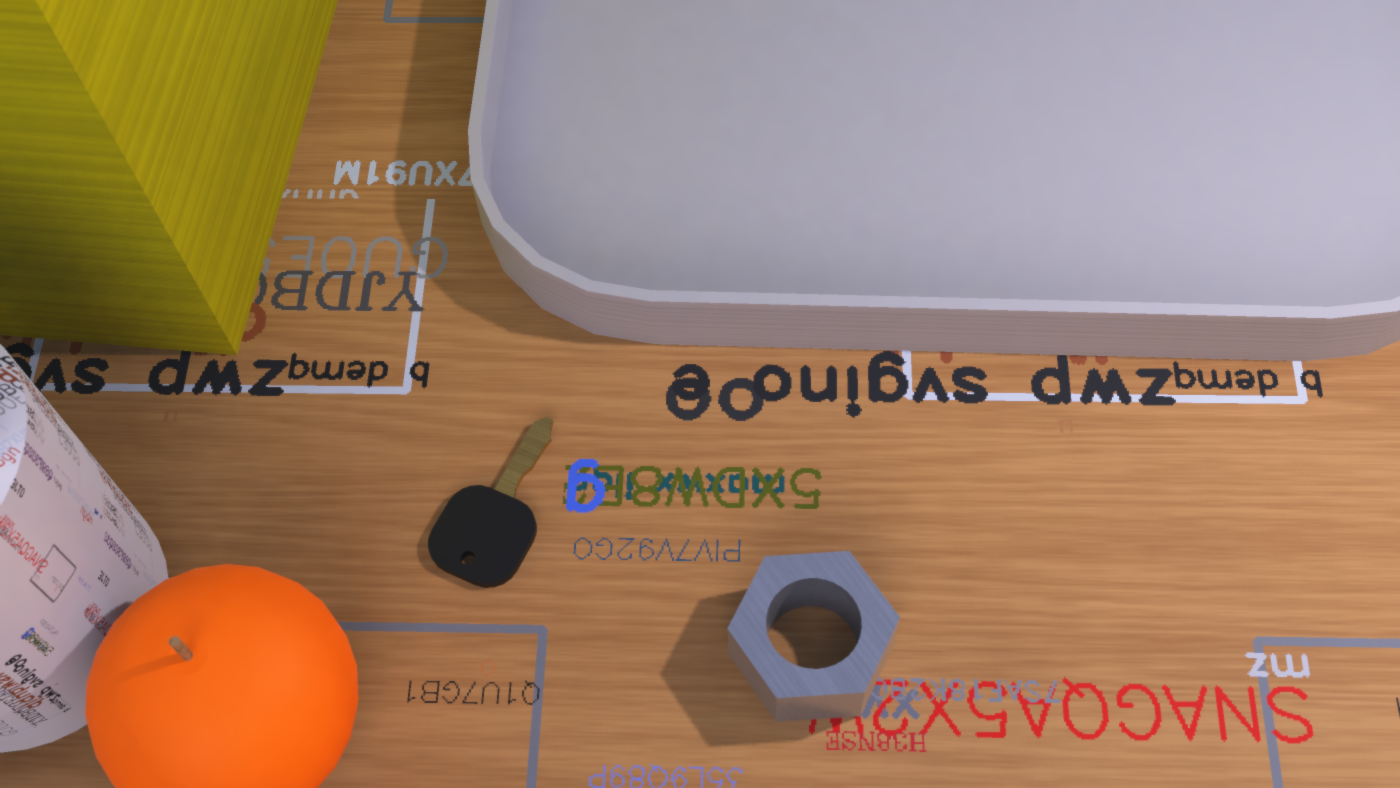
Measured across, the nut comes to 43 mm.
Seen from the camera, the key lies at a depth of 449 mm.
The picture puts the nut at a depth of 426 mm.
